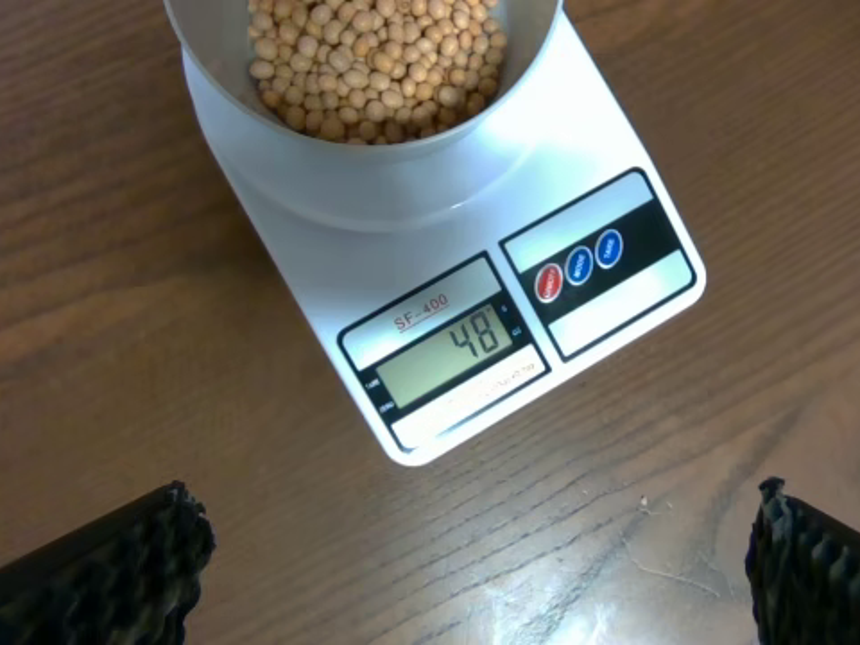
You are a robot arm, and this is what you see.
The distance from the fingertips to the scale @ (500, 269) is fifteen centimetres.
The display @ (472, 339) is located fourteen centimetres from the end effector's fingertips.
